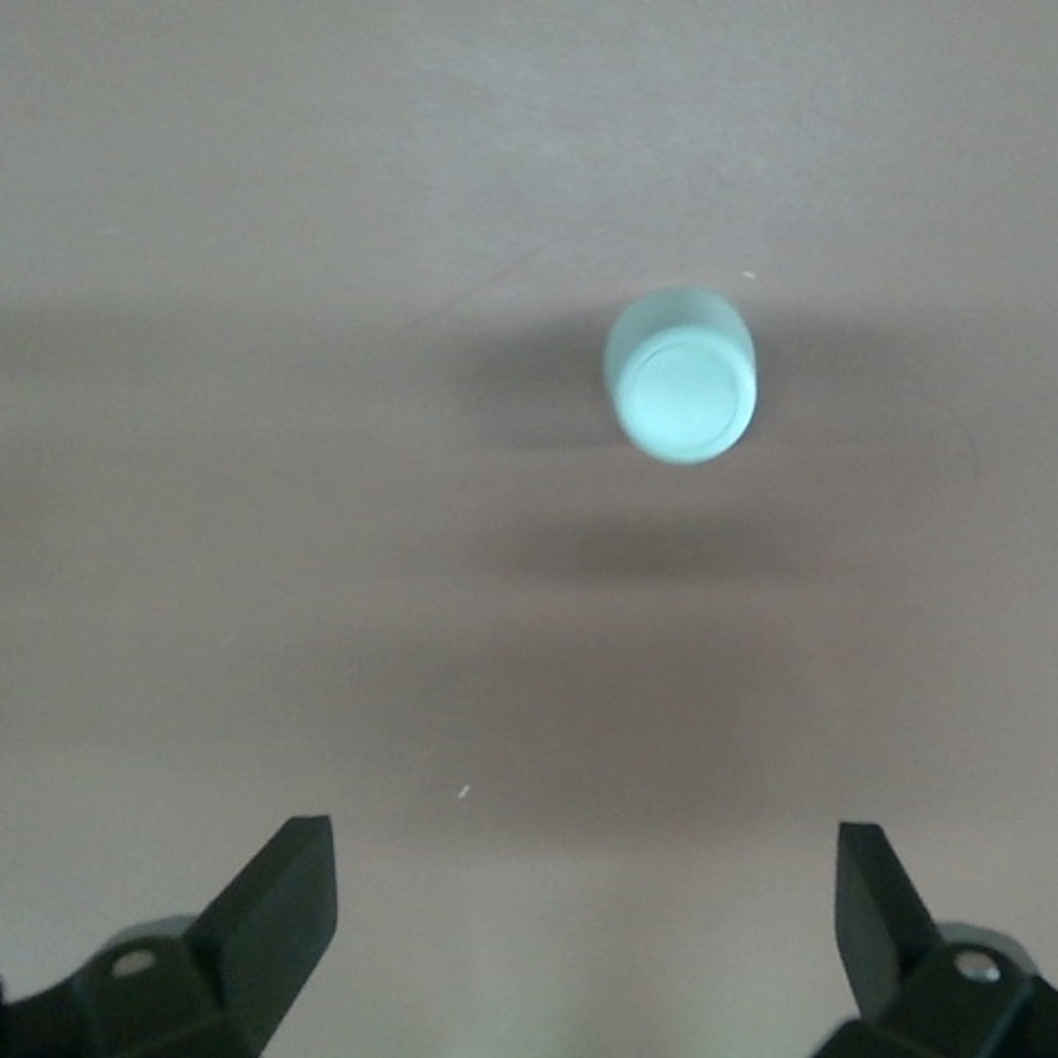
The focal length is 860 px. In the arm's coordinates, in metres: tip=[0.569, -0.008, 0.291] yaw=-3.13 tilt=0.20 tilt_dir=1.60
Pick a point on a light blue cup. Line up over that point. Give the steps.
Light blue cup: pixel (682, 375)
Spot straight below the gripper: (621, 472)
Gap right in the image ≈ 0.028 m
Gap up in the image ≈ 0.061 m
Image right, in the arm's axes = (cos(yaw), sin(yaw)) = (cos(-3.13), sin(-3.13)) = (-1.000, -0.012)
Image up, in the arm's axes = (-sin(yaw), cos(yaw)) = (0.012, -1.000)
Move = gap right · image right + gap up · image up = 0.028 · (-1.000, -0.012) + 0.061 · (0.012, -1.000) = (-0.027, -0.061) m
New position = tip + move = (0.569, -0.008) + (-0.027, -0.061) = (0.542, -0.069) m
Distance to move = √((-0.027)² + (-0.061)²) = 0.067 m
Already lined up (within 0.02 m)? 0.067 ≥ 0.02, so no
